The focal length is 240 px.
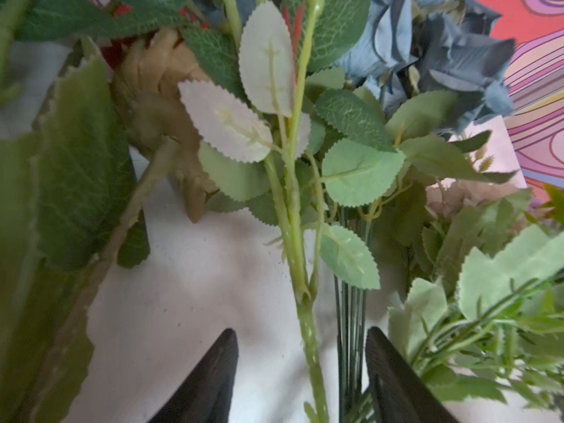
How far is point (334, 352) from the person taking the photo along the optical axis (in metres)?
0.149

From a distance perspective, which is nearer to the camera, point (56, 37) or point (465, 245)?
point (56, 37)

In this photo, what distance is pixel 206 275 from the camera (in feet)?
0.417

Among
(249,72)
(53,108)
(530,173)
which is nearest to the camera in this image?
(53,108)

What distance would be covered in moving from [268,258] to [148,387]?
2.96 inches

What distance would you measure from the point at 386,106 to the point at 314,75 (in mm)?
48

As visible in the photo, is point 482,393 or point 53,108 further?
point 482,393

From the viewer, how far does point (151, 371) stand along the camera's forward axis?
10.7cm

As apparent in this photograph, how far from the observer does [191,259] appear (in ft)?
0.412

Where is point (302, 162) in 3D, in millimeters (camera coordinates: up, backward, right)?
(19, -96, 9)

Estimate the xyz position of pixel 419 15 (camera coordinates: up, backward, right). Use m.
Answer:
(0.101, -0.123, 0.076)

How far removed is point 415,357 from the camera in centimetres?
11.2

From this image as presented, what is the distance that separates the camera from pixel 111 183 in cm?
8.4

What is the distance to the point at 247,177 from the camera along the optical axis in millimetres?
87

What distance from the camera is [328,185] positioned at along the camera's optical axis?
0.099 metres

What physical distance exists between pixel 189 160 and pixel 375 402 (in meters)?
0.113

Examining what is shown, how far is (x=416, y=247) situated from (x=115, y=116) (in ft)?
0.546

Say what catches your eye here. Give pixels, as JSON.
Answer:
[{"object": "pale green stem", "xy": [295, 249]}]
